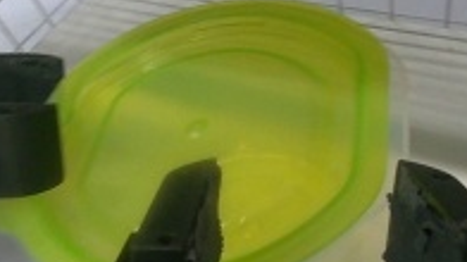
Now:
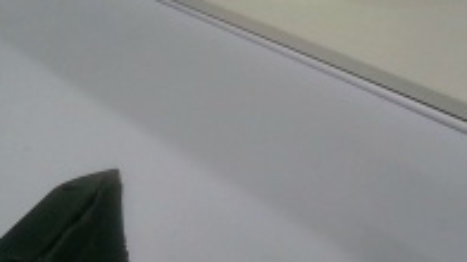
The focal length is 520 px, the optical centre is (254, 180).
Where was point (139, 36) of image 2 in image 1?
out of view
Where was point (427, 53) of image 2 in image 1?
out of view
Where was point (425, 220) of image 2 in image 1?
out of view
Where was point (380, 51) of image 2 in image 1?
out of view
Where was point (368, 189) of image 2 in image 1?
out of view
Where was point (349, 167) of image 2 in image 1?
out of view
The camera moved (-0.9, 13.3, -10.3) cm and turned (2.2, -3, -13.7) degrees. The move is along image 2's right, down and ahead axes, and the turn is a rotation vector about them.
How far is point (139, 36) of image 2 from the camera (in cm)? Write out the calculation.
Same point in image 1: out of view, so can't triangulate
Depth ≈ 30.3 cm
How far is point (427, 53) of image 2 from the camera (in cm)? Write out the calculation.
Same point in image 1: out of view, so can't triangulate
Depth ≈ 24.2 cm
